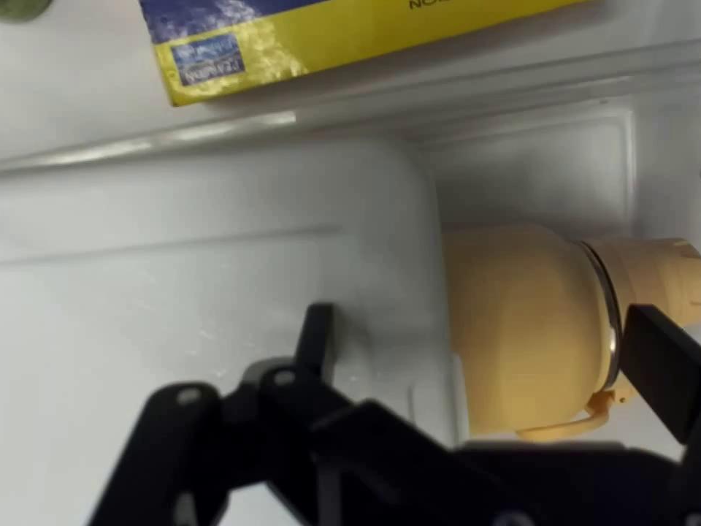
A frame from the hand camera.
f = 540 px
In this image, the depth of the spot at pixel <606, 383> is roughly 9 inches.
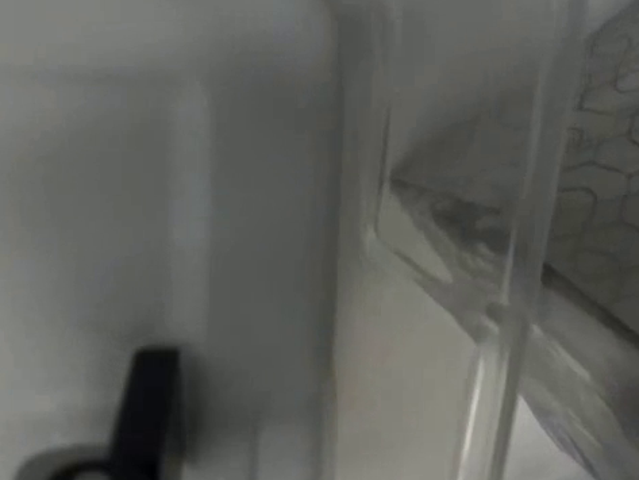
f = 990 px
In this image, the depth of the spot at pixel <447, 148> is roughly 10 inches.
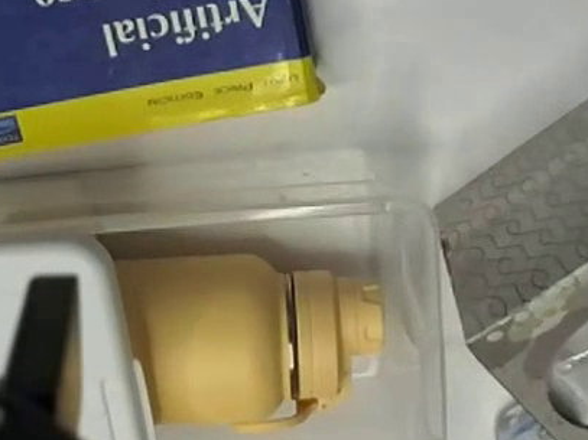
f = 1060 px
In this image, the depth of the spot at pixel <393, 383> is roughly 25 inches.
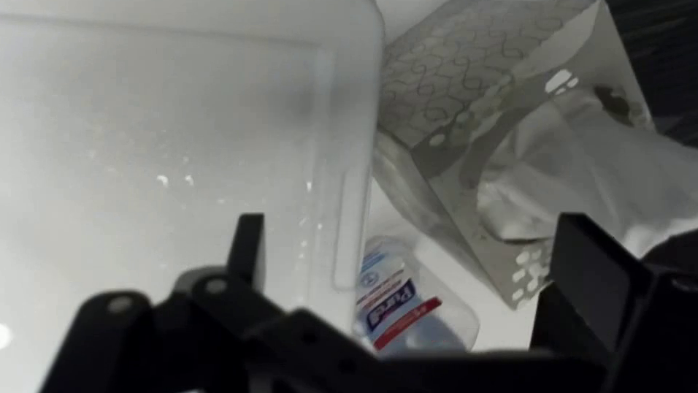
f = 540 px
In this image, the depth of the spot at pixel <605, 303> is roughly 5 inches.
